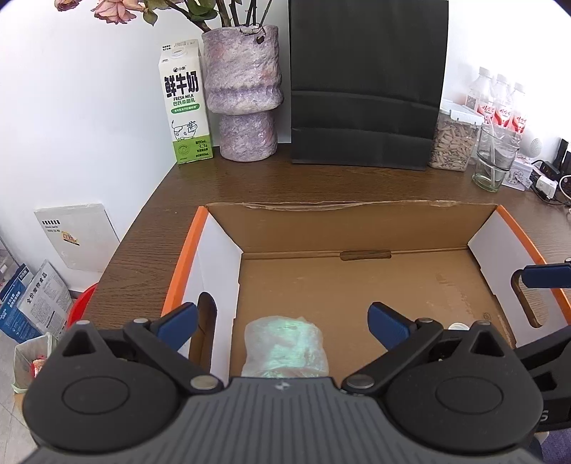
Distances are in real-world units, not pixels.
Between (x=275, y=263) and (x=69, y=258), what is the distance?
106.7 centimetres

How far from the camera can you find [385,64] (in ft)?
1.06

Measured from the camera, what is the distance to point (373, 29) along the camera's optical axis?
292 millimetres

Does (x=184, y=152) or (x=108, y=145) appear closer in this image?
(x=184, y=152)

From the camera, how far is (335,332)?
215mm

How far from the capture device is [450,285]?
241mm

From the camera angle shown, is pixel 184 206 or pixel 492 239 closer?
pixel 492 239

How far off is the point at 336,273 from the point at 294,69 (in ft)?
1.00

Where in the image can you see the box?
(356,228)

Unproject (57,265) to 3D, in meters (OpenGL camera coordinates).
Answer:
(-1.061, -0.126, -0.912)

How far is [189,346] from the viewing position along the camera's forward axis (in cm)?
15.4

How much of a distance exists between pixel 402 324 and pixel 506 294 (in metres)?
0.21

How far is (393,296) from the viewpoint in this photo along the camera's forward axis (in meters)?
0.24

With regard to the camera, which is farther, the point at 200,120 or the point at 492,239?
the point at 200,120

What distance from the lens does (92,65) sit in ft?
1.29

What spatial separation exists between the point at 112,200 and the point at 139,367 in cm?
77.3

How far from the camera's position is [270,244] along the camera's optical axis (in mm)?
269

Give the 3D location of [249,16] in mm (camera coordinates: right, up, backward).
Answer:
(-48, 323, -285)
